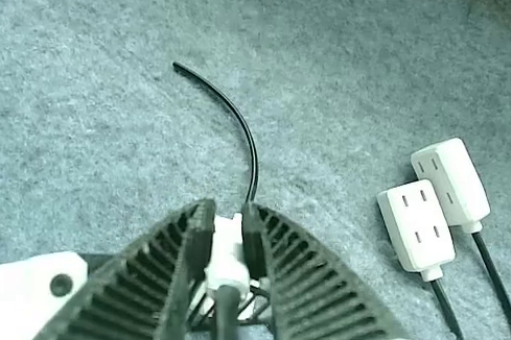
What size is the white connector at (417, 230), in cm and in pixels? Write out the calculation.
Real span ~ 5.6 cm
Endpoints: (403, 186), (434, 279)
Span in pixels = sqrt((434 - 403)**2 + (279 - 186)**2) = 98 px
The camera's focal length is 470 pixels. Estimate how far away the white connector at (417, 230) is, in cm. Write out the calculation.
Distance = focal length * real span / span in pixels = 470 * 5.6 / 98 = 26.9 cm
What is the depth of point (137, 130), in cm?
29.8
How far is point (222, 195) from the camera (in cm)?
28.8
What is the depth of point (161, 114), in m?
0.304
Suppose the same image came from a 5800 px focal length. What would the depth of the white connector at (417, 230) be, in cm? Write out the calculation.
Distance = focal length * real span / span in pixels = 5800 * 5.6 / 98 = 331.4 cm
